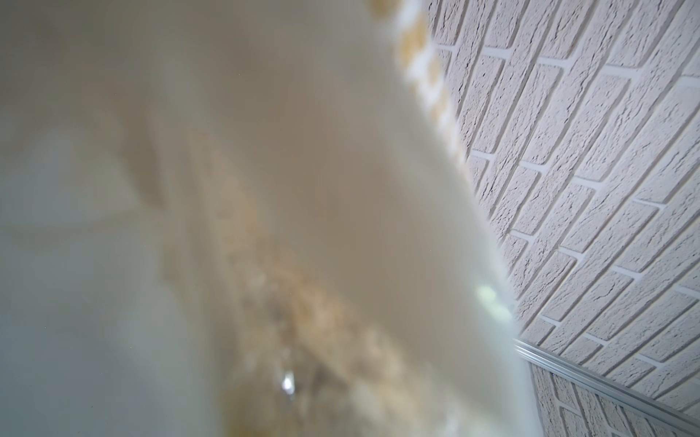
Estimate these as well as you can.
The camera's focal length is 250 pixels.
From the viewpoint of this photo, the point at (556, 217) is 20.2in away.
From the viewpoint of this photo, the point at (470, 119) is 20.5in away.
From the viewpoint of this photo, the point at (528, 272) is 22.9in away.
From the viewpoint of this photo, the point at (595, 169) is 18.0in away.
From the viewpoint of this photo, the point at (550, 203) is 20.1in away.
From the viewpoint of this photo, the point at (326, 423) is 7.0in away.
